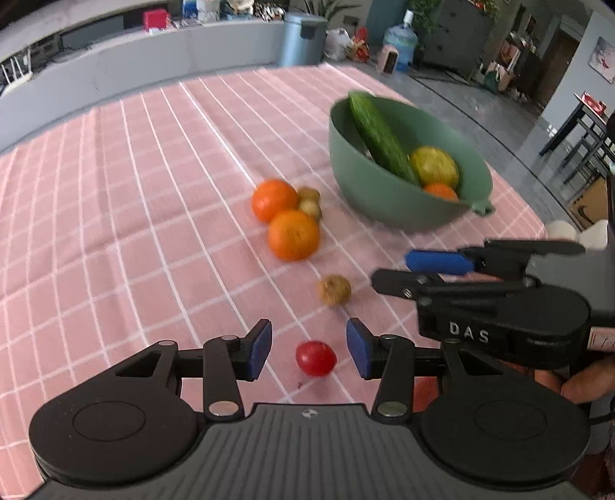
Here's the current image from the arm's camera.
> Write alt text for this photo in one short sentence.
A black robot gripper reaches over a table with loose produce and a green bowl, with another robot arm at the right.
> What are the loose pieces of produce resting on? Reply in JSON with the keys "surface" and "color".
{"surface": "cloth-covered table", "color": "pink with white lines"}
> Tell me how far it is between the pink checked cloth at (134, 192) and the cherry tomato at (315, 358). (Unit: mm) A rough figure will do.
Looks like 252 mm.
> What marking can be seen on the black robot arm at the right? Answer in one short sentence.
The arm has "ROBOTIS" printed on it in light letters.
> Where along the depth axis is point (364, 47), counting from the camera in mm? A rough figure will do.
Roughly 1788 mm.
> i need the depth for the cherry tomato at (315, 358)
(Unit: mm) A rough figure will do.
About 190 mm.
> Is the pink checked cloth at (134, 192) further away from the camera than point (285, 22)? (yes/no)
No
